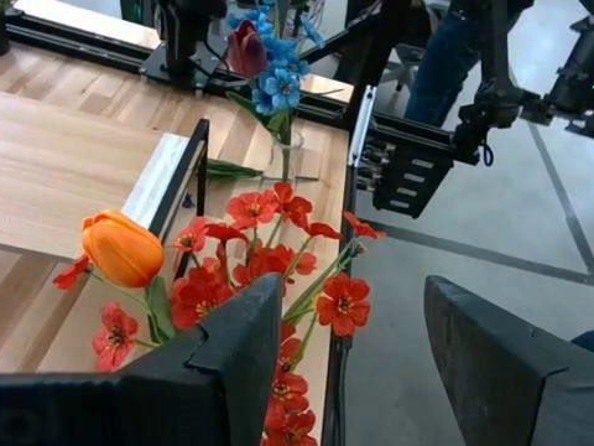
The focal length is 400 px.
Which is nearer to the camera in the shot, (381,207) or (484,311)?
(484,311)

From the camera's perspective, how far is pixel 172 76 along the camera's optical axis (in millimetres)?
787

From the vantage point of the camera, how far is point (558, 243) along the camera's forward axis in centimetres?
196.3

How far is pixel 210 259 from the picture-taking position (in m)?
0.253

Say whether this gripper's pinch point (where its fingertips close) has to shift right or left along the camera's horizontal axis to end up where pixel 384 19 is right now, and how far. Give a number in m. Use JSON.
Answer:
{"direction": "right", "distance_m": 0.123}

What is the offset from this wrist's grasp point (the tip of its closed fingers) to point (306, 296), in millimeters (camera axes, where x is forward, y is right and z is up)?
(153, -11, -28)

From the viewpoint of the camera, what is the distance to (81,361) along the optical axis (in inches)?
17.69

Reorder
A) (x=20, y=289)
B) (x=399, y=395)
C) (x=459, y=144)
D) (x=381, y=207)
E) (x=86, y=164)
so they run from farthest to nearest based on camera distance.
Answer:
(x=399, y=395) → (x=381, y=207) → (x=459, y=144) → (x=20, y=289) → (x=86, y=164)

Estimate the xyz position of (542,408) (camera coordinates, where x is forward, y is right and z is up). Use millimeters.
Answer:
(57, 37, -28)

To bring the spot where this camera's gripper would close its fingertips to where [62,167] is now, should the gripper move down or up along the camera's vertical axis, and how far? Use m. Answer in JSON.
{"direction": "up", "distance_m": 0.077}

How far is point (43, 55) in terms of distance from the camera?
2.571ft

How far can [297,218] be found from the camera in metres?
0.257

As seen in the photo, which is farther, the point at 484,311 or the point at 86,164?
the point at 86,164

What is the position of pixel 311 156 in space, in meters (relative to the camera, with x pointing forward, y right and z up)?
(0.751, 0.028, 0.124)

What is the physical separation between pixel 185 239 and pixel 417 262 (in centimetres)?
159.0

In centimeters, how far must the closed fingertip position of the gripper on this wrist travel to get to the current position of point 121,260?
14.4

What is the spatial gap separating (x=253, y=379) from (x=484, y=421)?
45 mm

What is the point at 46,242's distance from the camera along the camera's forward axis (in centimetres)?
37.0

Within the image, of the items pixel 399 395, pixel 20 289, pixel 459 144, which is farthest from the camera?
pixel 399 395

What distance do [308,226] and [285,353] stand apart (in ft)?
0.259

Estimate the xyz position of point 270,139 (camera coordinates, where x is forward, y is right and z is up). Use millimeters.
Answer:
(763, -49, 157)

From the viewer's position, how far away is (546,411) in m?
0.056

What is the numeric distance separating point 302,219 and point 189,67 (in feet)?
2.122

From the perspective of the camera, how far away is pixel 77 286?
0.502 metres

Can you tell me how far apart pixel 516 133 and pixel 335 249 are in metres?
2.477

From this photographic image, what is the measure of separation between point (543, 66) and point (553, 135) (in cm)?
80.8

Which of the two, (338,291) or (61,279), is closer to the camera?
(338,291)
